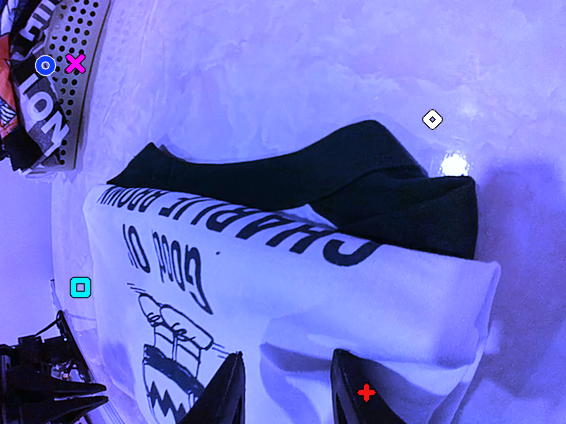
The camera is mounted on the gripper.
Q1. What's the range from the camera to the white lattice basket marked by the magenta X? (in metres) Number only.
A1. 0.318

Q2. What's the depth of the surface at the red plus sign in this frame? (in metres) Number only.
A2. 0.066

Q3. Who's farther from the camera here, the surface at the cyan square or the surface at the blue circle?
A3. surface at the cyan square

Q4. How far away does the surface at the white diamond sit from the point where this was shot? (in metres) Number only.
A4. 0.098

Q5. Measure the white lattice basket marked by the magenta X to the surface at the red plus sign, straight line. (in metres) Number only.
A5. 0.477

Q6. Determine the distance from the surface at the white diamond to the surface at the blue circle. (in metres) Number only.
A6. 0.424

